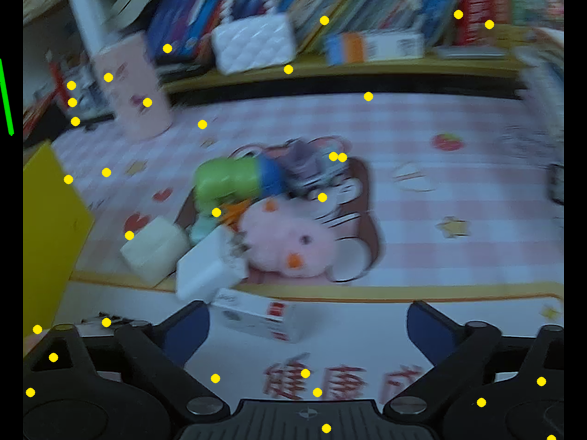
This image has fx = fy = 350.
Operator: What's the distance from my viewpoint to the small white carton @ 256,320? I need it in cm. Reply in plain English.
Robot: The depth of the small white carton @ 256,320 is 22.2 centimetres.
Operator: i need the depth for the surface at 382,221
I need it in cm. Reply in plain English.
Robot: Judging by eye, the surface at 382,221 is 29.8 centimetres from the camera.
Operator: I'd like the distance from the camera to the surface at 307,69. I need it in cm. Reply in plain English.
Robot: From the lens, the surface at 307,69 is about 50.9 centimetres away.
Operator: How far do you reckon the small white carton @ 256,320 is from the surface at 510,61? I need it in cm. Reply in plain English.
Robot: A string stretched from the small white carton @ 256,320 to the surface at 510,61 would measure 54.4 centimetres.
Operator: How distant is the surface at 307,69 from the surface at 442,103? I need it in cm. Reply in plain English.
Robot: From the surface at 442,103 to the surface at 307,69 it is 21.2 centimetres.
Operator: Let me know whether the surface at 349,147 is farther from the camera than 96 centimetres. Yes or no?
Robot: no
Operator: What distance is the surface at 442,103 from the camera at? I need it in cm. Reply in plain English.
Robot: Along the camera's viewing axis, the surface at 442,103 is 44.1 centimetres out.
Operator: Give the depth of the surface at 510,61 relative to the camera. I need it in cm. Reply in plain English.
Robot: The z-distance from the camera to the surface at 510,61 is 44.1 centimetres.
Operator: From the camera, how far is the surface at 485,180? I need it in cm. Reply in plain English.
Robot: The depth of the surface at 485,180 is 31.3 centimetres.
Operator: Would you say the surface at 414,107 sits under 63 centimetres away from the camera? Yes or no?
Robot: yes
